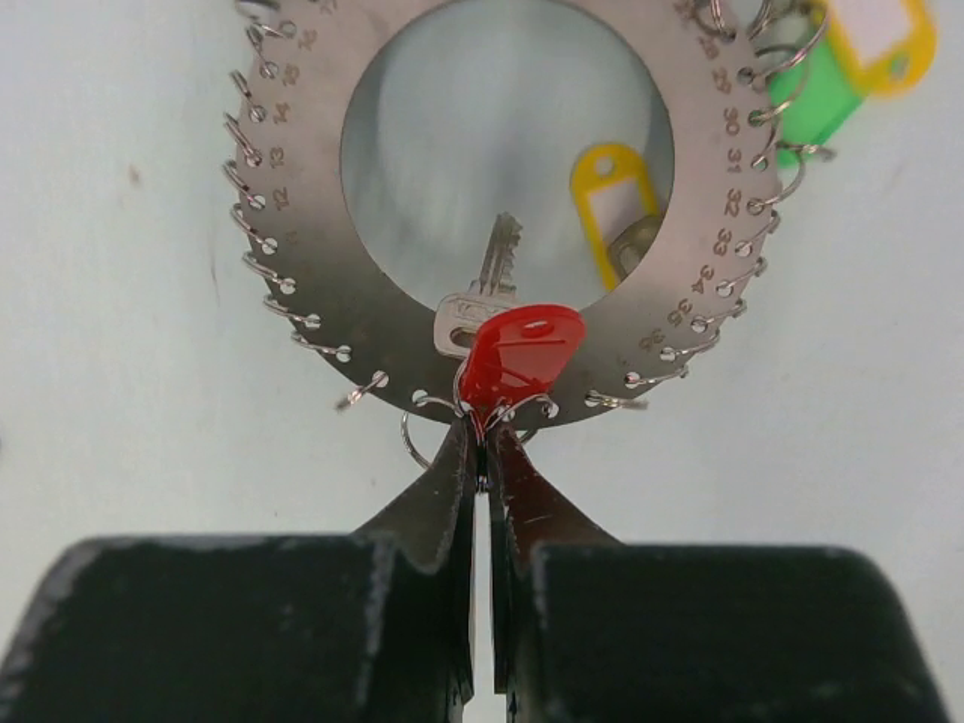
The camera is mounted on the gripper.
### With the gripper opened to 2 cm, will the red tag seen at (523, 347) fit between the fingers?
Nope.

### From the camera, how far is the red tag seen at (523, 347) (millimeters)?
The camera is 136 mm from the red tag seen at (523, 347).

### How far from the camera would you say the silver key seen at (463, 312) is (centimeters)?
Around 15.5 cm.

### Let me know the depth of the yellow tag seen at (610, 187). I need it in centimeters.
The depth is 16.7 cm.

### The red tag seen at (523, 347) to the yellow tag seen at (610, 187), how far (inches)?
Estimated: 2.4 in.

